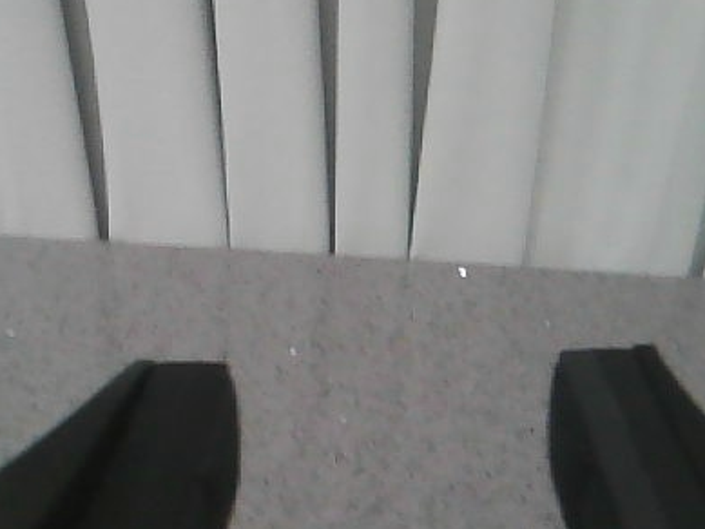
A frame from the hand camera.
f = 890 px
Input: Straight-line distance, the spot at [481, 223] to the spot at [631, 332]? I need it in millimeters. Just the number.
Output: 138
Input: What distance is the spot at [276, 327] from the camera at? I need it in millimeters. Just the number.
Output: 641
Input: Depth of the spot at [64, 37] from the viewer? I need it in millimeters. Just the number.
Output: 642
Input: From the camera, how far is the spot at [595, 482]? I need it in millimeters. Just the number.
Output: 92
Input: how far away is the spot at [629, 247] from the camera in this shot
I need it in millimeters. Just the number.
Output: 700
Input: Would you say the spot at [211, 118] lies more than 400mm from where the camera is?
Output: yes
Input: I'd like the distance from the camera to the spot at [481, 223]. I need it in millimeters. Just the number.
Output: 696
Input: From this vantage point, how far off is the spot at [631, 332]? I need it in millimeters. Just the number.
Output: 647
